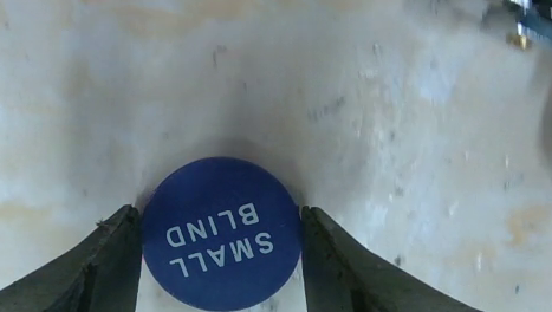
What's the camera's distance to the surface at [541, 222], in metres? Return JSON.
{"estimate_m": 0.168}
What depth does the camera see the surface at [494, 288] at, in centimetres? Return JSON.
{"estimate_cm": 17.1}
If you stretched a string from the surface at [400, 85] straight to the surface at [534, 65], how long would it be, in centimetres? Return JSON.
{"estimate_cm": 3.9}
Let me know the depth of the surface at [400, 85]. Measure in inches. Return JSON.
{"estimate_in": 5.9}
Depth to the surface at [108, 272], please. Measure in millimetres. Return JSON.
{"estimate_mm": 98}
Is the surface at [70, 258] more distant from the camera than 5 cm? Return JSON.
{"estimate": true}
